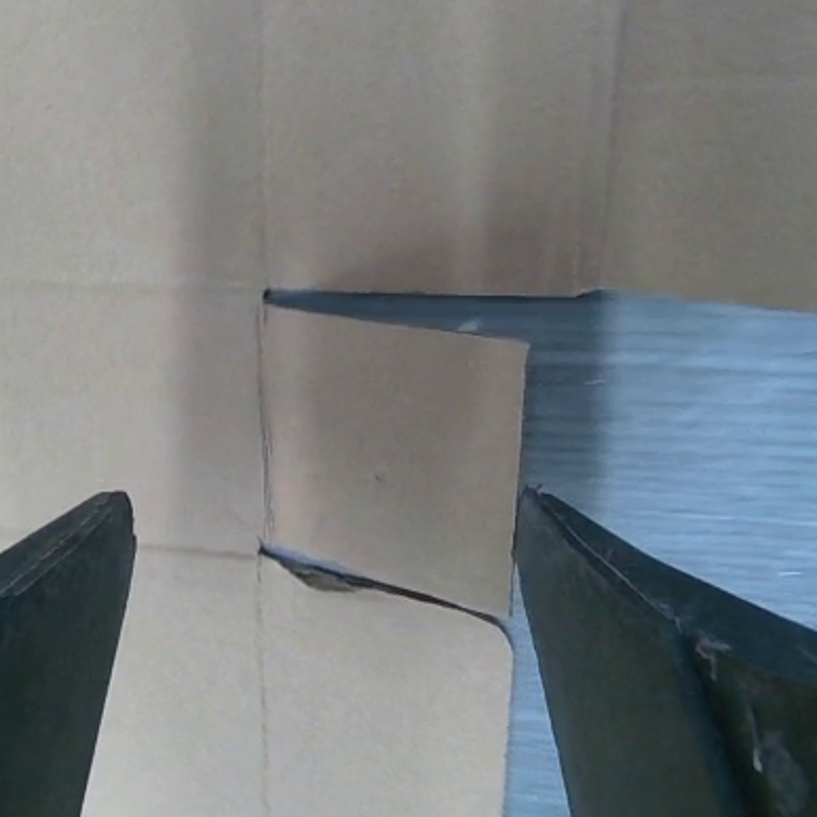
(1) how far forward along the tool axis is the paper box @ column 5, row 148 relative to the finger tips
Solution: 0.070 m
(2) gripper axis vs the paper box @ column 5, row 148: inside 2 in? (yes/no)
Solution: no
